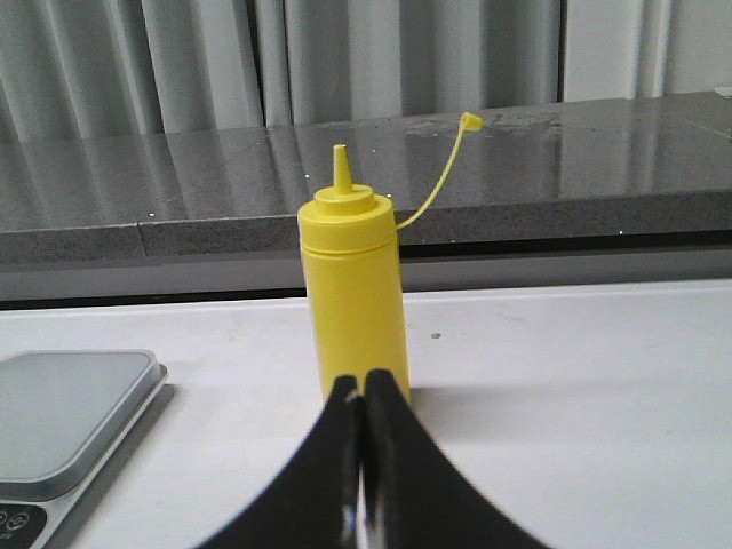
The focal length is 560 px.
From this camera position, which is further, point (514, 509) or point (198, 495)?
point (198, 495)

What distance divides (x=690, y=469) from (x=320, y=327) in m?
0.240

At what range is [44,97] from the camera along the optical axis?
123.0cm

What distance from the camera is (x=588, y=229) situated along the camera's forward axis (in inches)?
21.60

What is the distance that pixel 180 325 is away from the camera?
1.916 feet

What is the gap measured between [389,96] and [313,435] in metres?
1.118

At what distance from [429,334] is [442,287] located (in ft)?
0.319

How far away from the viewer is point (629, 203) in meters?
0.535

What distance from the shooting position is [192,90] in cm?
118.5

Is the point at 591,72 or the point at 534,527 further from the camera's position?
the point at 591,72

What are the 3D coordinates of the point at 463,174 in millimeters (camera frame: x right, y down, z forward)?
(120, -103, 669)

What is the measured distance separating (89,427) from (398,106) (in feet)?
2.966

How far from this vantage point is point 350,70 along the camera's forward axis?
116.6cm

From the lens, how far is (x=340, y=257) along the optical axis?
333 millimetres

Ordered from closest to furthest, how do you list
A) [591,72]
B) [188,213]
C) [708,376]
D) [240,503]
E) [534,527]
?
[534,527] < [240,503] < [708,376] < [188,213] < [591,72]

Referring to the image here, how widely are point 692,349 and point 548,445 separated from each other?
176 mm

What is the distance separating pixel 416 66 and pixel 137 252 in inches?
28.88

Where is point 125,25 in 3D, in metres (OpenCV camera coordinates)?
(-0.468, -0.465, 1.123)

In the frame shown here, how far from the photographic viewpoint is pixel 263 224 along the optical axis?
582 millimetres

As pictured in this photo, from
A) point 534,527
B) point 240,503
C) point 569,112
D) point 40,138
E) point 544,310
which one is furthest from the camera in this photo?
point 40,138

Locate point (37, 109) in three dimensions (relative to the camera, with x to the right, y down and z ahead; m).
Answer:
(-0.704, -0.329, 1.231)

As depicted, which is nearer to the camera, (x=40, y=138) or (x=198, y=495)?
(x=198, y=495)

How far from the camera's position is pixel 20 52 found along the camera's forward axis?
1.180m
